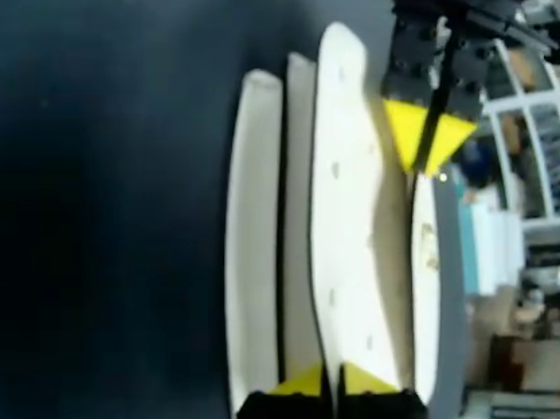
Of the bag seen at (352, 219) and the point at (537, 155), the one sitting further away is the point at (537, 155).
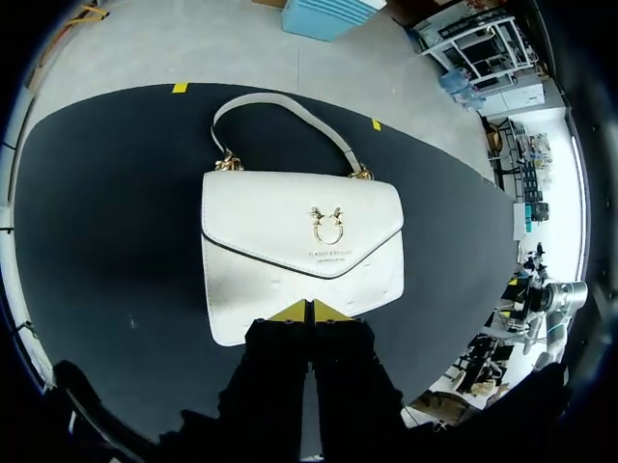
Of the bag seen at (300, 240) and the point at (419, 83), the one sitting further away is the point at (419, 83).
